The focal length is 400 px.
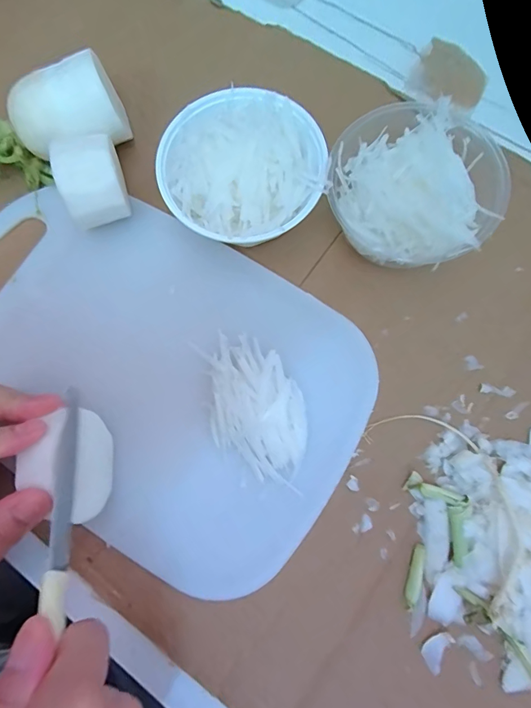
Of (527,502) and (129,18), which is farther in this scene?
(129,18)

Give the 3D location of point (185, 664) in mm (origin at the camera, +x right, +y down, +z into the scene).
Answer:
(-49, 191, 247)

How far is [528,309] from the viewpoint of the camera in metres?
0.291

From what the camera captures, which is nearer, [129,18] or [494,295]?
[494,295]

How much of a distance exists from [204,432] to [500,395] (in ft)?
0.672

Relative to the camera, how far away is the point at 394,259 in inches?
10.76

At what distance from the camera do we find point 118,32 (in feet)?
1.125

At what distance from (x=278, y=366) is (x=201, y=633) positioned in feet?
0.570

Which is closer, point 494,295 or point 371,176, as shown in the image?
point 371,176

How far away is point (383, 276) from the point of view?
0.296m

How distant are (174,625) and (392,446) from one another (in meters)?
0.181

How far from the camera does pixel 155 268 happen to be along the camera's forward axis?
0.299 metres

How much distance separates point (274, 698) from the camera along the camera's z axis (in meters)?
0.245

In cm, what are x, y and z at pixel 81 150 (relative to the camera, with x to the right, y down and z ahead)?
(-11.9, -13.2, 26.0)

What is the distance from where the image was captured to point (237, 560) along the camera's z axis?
0.256 metres

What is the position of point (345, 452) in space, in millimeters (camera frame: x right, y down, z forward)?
(54, 66, 268)

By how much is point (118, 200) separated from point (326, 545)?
0.268 meters

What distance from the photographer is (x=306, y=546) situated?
261 millimetres

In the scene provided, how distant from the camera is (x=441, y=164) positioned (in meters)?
0.244

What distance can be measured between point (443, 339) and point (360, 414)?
8.3cm

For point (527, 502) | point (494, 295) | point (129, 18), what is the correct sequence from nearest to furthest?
point (527, 502), point (494, 295), point (129, 18)

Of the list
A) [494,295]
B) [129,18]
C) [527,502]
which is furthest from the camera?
[129,18]

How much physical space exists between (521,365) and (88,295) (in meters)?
0.316
